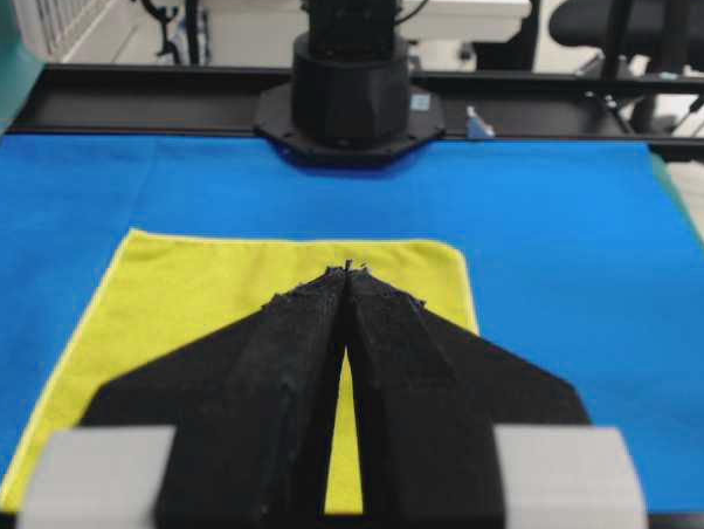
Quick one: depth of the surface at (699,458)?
0.089 m
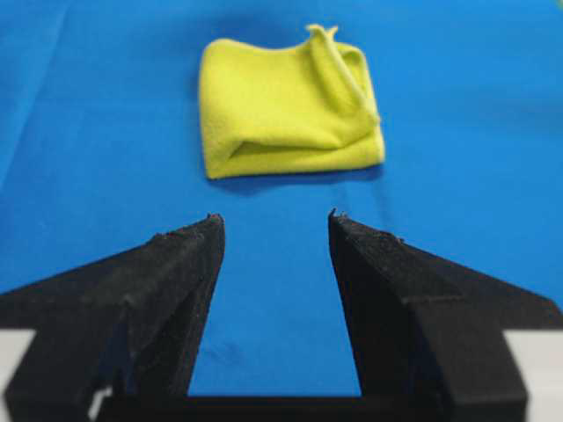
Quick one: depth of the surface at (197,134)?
0.449 m
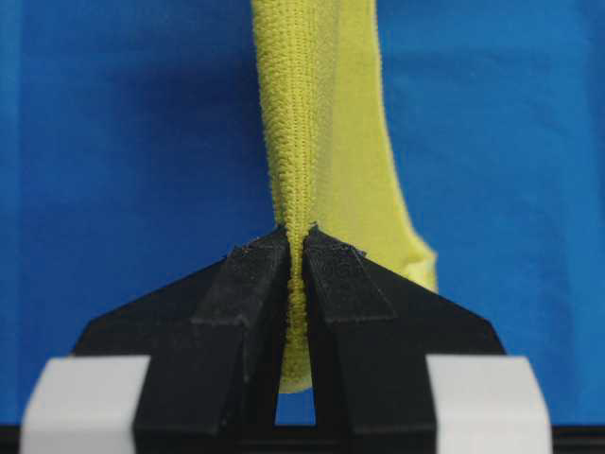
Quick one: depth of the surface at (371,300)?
0.102 m
